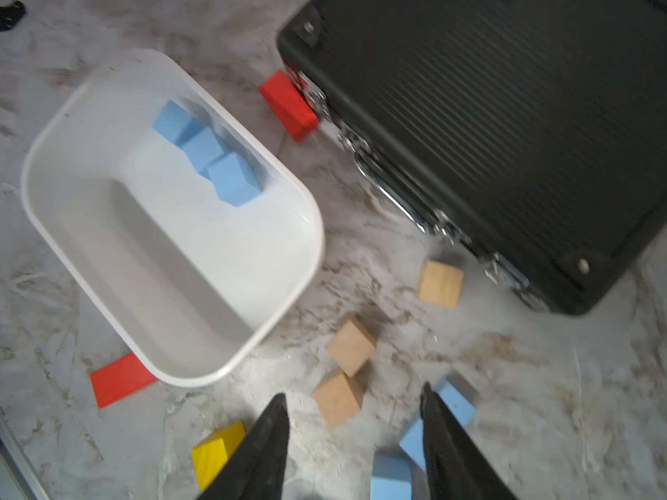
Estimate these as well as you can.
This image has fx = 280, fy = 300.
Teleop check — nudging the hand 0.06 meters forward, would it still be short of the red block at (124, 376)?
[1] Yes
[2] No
1
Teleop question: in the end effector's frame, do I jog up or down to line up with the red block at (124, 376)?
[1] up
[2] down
2
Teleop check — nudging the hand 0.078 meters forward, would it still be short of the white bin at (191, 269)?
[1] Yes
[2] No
1
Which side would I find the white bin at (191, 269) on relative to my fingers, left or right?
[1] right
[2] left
2
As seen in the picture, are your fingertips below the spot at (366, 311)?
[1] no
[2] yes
2
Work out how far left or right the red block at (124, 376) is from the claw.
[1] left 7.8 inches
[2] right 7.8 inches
1
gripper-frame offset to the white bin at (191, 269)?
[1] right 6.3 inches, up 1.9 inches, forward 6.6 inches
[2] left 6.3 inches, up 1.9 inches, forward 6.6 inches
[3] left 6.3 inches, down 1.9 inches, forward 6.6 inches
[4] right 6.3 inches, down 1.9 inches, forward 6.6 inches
3
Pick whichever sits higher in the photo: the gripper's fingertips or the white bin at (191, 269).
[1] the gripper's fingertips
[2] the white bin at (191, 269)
2
